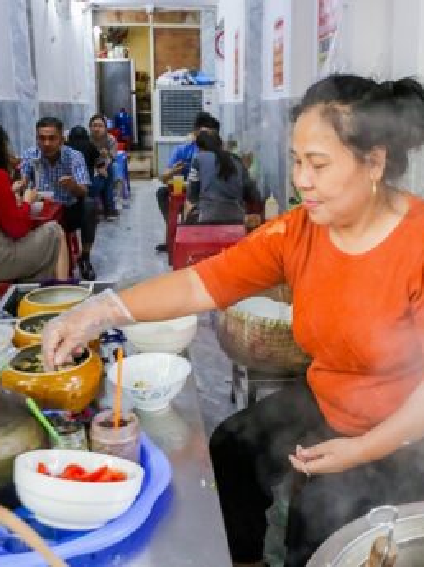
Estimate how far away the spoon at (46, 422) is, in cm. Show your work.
Opposite edges: (27, 397), (60, 446)
True size across the view ≈ 12.7 cm
Size in the image = √((60 − 27)² + (446 − 397)²) = 59 px
Focal length ≈ 620 px
Depth = focal length × true size ÷ size in the image = 620 × 12.7 ÷ 59 = 133.5 cm
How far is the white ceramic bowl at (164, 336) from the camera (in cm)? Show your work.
Opposite edges: (121, 331), (198, 319)
True size across the view ≈ 24.4 cm
Size in the image = √((198 − 121)² + (331 − 319)²) = 78 px
Depth = focal length × true size ÷ size in the image = 620 × 24.4 ÷ 78 = 193.9 cm
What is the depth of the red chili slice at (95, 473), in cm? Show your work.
Opposite edges: (81, 477), (111, 477)
True size across the view ≈ 6.0 cm
Size in the image = 111 − 81 = 30 px
Depth = focal length × true size ÷ size in the image = 620 × 6.0 ÷ 30 = 124.0 cm
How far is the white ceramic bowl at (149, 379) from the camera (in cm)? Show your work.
Opposite edges: (106, 372), (191, 371)
True size across the view ≈ 24.2 cm
Size in the image = √((191 − 106)² + (372 − 371)²) = 85 px
Depth = focal length × true size ÷ size in the image = 620 × 24.2 ÷ 85 = 176.5 cm
